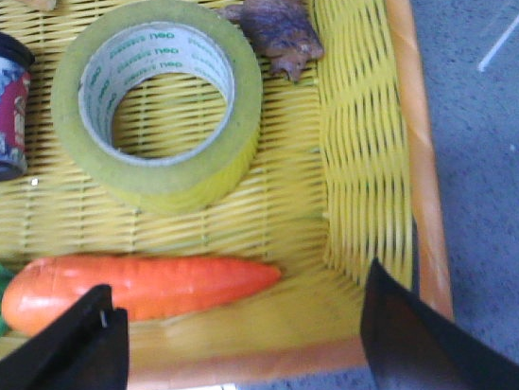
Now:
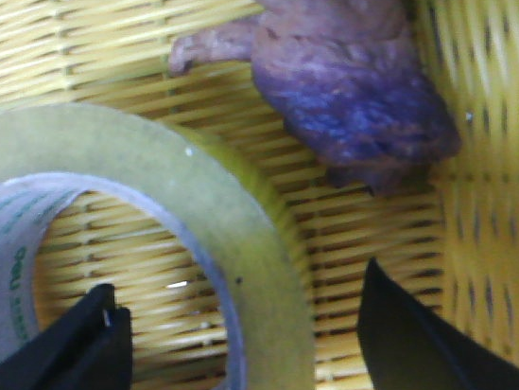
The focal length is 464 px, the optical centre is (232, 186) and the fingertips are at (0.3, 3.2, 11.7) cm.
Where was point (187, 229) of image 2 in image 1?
[216, 42]
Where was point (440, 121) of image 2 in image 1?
[314, 37]
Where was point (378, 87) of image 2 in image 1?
[290, 17]
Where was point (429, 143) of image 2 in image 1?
[310, 44]
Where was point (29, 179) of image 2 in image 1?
[152, 23]
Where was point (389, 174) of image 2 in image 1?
[295, 65]
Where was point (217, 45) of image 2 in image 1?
[225, 12]
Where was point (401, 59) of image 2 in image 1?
[298, 10]
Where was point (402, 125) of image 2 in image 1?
[298, 31]
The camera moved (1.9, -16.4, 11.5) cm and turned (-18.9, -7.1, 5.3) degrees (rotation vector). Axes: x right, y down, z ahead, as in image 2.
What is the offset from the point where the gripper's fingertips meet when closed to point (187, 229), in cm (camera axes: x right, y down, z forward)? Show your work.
In image 1: (216, 42)
Lens distortion: small
Without the rotation = (216, 42) rotated by (18.9, 7.1, -5.3) degrees = (253, -153)
Parallax in y = -153 - 229 = -382 px
Pixels from centre = -153 - 186 = -339 px
Depth = (focal length * move down - pixels from centre * move ahead) / parallax = (464 * (-16.4) - (-339) * 11.5) / (-382) = (-7609.6 - (-3898.5)) / (-382) = -3711.1 / (-382) = 9.7 cm
Right of the camera = (x - centre x) * depth / focal length = (187 - 232) * 9.7 / 464 = -0.9 cm
Down from the camera = (y - centre y) * depth / focal length = (229 - 186) * 9.7 / 464 = 0.9 cm
Offset = (right, down, depth) - fingertips = (-0.9, 0.9, 9.7) - (0.3, 3.2, 11.7) = (-1.2, -2.3, -2.0) cm
Between the fingers? no
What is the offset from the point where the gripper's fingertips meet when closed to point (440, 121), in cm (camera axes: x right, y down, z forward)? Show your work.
In image 1: (314, 37)
Lens distortion: small
Without the rotation = (314, 37) rotated by (18.9, 7.1, -5.3) degrees = (372, -181)
Parallax in y = -181 - 121 = -302 px
Pixels from centre = -181 - 186 = -367 px
Depth = (focal length * move down - pixels from centre * move ahead) / parallax = (464 * (-16.4) - (-367) * 11.5) / (-302) = (-7609.6 - (-4220.5)) / (-302) = -3389.1 / (-302) = 11.2 cm
Right of the camera = (x - centre x) * depth / focal length = (440 - 232) * 11.2 / 464 = 5.0 cm
Down from the camera = (y - centre y) * depth / focal length = (121 - 186) * 11.2 / 464 = -1.6 cm
Offset = (right, down, depth) - fingertips = (5.0, -1.6, 11.2) - (0.3, 3.2, 11.7) = (4.7, -4.8, -0.5) cm
Between the fingers? no
